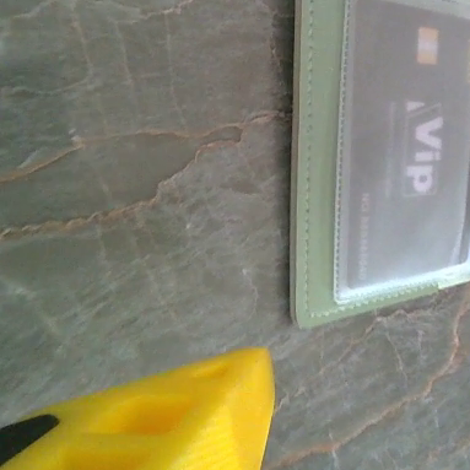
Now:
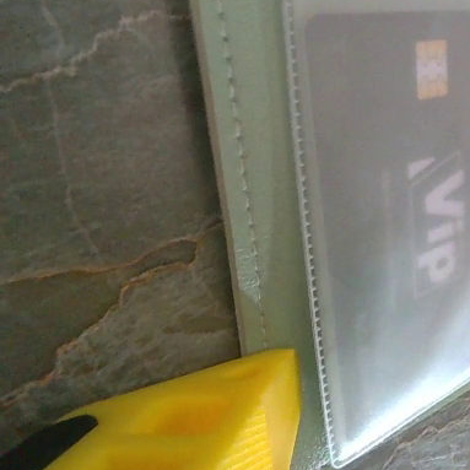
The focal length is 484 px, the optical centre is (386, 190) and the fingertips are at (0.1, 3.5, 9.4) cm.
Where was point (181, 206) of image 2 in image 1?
[234, 102]
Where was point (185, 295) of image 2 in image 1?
[233, 164]
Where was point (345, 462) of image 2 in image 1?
[344, 300]
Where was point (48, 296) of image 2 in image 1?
[156, 146]
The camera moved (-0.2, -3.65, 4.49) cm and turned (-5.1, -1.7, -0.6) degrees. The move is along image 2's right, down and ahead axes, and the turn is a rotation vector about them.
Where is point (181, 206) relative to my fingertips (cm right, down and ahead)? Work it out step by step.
Same point in image 1: (234, 102)
Lens distortion: small
Corrected for the turn = (234, 102) rotated by (5.1, 1.7, 0.6) degrees = (248, 56)
Parallax in y = 56 - 206 = -150 px
Pixels from centre = 56 - 190 = -134 px
Depth = (focal length · move down - pixels from centre · move ahead) / parallax = (484 · (-3.65) - (-134) · 4.49) / (-150) = (-1766.6 - (-601.66)) / (-150) = -1164.94 / (-150) = 7.8 cm
Right of the camera = (x - centre x) · depth / focal length = (181 - 386) · 7.8 / 484 = -3.3 cm
Down from the camera = (y - centre y) · depth / focal length = (206 - 190) · 7.8 / 484 = 0.3 cm
Offset = (right, down, depth) - fingertips = (-3.3, 0.3, 7.8) - (0.1, 3.5, 9.4) = (-3.4, -3.2, -1.6) cm
Between the fingers? no
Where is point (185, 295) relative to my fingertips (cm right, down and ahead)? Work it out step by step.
Same point in image 1: (233, 164)
Lens distortion: small
Corrected for the turn = (233, 164) rotated by (5.1, 1.7, 0.6) degrees = (248, 119)
Parallax in y = 119 - 295 = -176 px
Pixels from centre = 119 - 190 = -71 px
Depth = (focal length · move down - pixels from centre · move ahead) / parallax = (484 · (-3.65) - (-71) · 4.49) / (-176) = (-1766.6 - (-318.79)) / (-176) = -1447.81 / (-176) = 8.2 cm
Right of the camera = (x - centre x) · depth / focal length = (185 - 386) · 8.2 / 484 = -3.4 cm
Down from the camera = (y - centre y) · depth / focal length = (295 - 190) · 8.2 / 484 = 1.8 cm
Offset = (right, down, depth) - fingertips = (-3.4, 1.8, 8.2) - (0.1, 3.5, 9.4) = (-3.5, -1.7, -1.2) cm
Between the fingers? no
